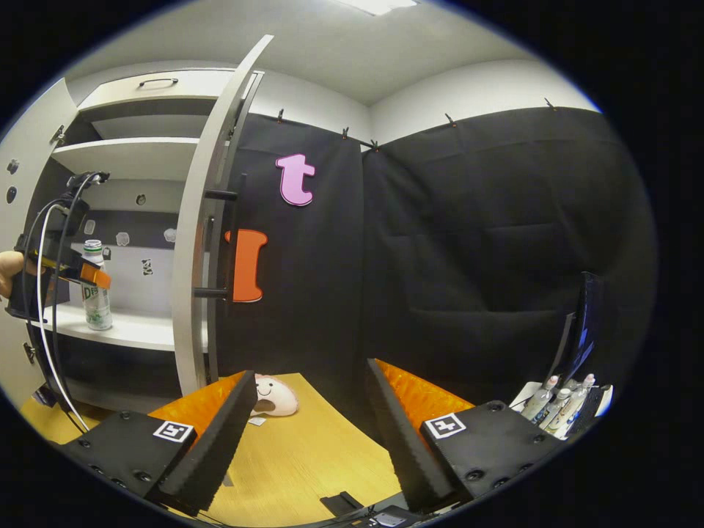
(1) The wooden table located at <305, 447> — depth? Roughly is fine.
Solution: 42 centimeters
(2) the small plush toy located at <272, 396> further than 90 centimeters from cam
Reply YES or NO.
Solution: NO
(3) Which sits further from the lens, the white shelf located at <144, 333> or the surface at <297, 134>?
Solution: the surface at <297, 134>
(4) How far back from the lens is the surface at <486, 257>? Roughly is fine.
Solution: 86 centimeters
(5) Between the surface at <488, 331> and the surface at <201, 206>, which is at greater depth?
Solution: the surface at <488, 331>
(6) Depth estimate for the surface at <503, 265>, please. Roughly is fine.
Solution: 81 centimeters
(7) How far is the wooden table located at <305, 447> away from the surface at <297, 134>? Roughly is fine.
Solution: 143 centimeters
